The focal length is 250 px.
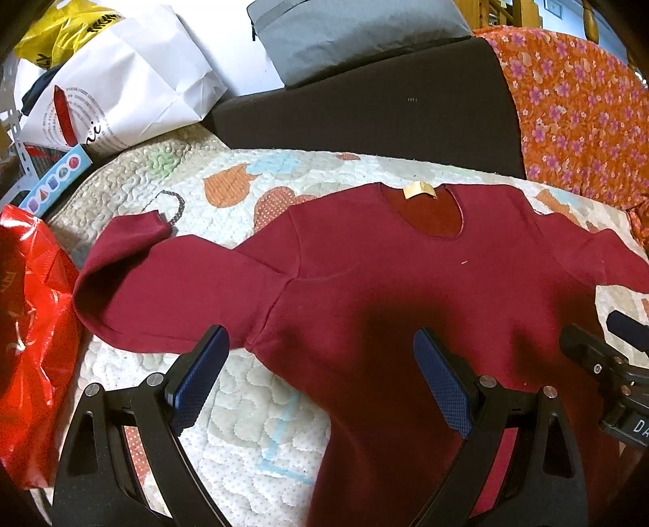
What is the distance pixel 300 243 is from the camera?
0.822 feet

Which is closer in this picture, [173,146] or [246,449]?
[246,449]

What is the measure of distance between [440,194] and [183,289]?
319 mm

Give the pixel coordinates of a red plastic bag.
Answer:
[33, 337]

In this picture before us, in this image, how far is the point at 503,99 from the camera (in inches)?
10.42

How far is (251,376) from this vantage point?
183mm

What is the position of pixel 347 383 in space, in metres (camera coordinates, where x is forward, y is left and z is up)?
(0.154, -0.017, -0.078)

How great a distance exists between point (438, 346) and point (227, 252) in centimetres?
18.9

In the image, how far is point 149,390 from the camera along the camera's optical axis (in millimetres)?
60

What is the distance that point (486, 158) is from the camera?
1.163ft

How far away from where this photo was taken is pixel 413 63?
0.28 meters

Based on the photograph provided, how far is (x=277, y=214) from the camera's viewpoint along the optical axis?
0.30m

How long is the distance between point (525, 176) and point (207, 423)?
615mm

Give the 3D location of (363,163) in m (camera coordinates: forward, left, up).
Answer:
(0.364, -0.065, 0.162)

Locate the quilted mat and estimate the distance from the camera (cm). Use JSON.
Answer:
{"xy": [252, 414], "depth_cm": 16.3}

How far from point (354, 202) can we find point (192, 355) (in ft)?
0.79

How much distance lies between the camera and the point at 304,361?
0.540 ft

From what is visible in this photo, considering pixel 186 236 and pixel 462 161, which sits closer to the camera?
pixel 186 236

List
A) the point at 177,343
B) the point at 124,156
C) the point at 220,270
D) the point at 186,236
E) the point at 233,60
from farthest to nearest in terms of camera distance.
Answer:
the point at 233,60, the point at 124,156, the point at 186,236, the point at 220,270, the point at 177,343
